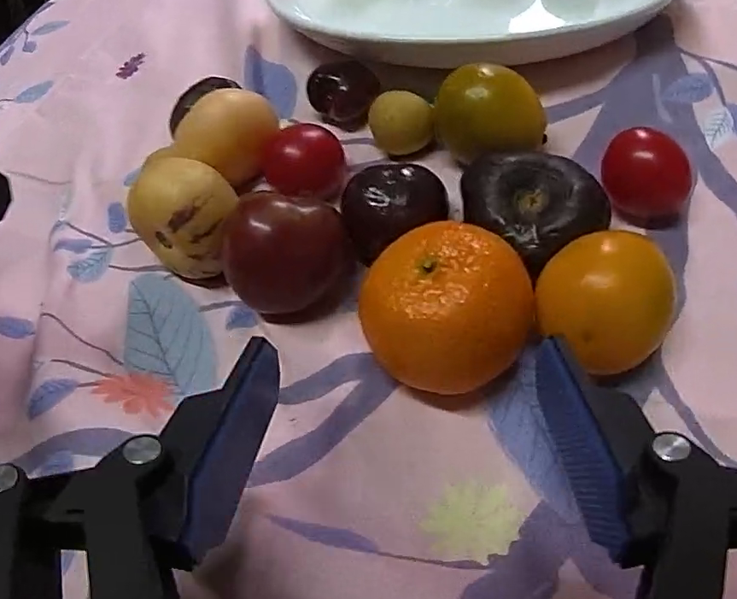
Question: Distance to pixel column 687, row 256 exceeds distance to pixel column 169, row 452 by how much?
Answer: 6.8 centimeters

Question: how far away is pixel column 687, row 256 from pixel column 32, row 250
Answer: 28.4 centimeters

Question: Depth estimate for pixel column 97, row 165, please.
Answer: 25.3 centimeters

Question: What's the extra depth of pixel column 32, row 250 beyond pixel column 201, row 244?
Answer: 5.5 centimeters

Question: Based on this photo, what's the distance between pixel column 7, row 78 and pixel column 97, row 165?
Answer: 25.9 centimeters

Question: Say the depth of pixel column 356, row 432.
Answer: 14.5 centimeters

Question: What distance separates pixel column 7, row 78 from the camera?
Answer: 37.3 centimeters

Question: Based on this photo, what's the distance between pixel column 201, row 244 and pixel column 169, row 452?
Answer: 10.0 centimeters

